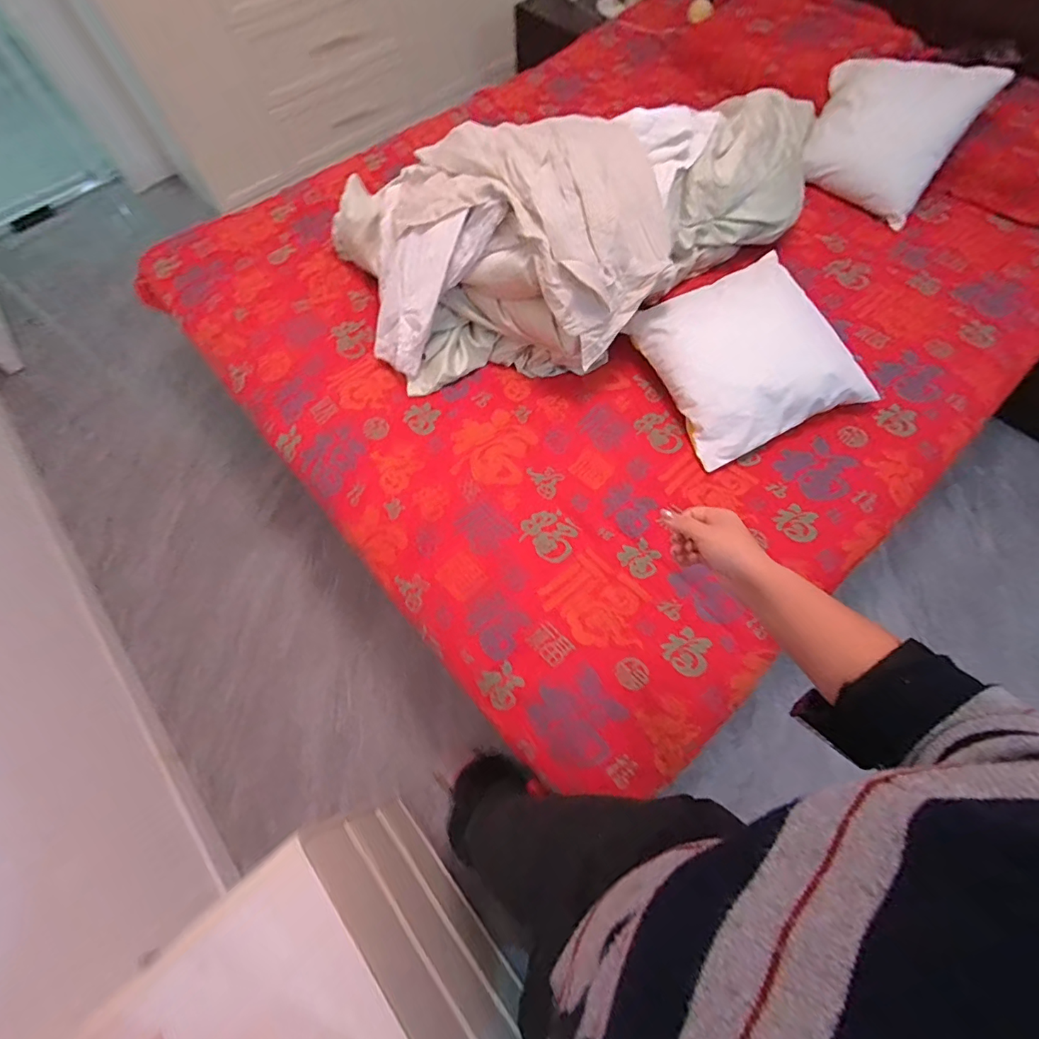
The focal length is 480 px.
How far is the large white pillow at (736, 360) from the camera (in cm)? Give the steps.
Endpoints: (672, 400), (832, 326)
Actual size ~ 38.4 cm
Size in the image = sqrt((832 - 672)**2 + (400 - 326)**2) = 176 px
Distance = focal length * actual size / size in the image = 480 * 38.4 / 176 = 104.7 cm
